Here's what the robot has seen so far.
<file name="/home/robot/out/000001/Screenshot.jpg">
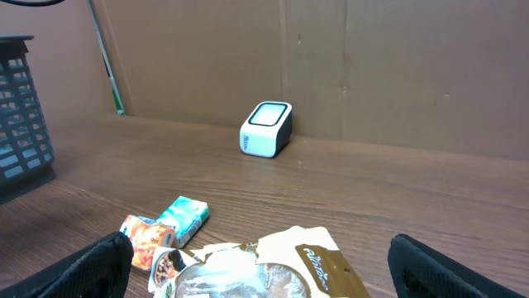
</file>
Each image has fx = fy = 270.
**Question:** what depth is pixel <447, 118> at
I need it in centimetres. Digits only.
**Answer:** 52.0

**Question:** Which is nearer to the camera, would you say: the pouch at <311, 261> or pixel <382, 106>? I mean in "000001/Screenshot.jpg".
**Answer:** pouch at <311, 261>

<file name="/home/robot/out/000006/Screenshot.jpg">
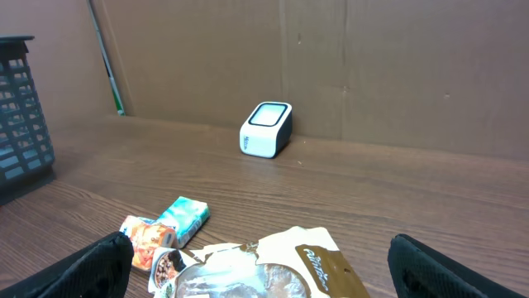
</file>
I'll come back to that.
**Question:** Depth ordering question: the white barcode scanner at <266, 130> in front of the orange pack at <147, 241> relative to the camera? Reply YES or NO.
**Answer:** NO

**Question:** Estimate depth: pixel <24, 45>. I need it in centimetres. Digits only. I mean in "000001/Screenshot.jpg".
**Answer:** 47.9

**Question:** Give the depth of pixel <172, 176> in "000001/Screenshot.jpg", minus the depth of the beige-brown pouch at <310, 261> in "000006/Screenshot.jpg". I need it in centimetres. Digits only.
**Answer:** 25.0

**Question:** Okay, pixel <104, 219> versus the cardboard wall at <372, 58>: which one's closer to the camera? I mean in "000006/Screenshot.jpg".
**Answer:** pixel <104, 219>

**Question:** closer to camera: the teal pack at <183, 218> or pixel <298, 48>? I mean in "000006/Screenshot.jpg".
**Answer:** teal pack at <183, 218>

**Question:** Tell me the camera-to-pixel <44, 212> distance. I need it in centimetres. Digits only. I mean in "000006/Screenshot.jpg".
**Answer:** 45.7

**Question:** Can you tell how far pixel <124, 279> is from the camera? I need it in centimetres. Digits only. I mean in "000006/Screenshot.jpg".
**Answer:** 9.1

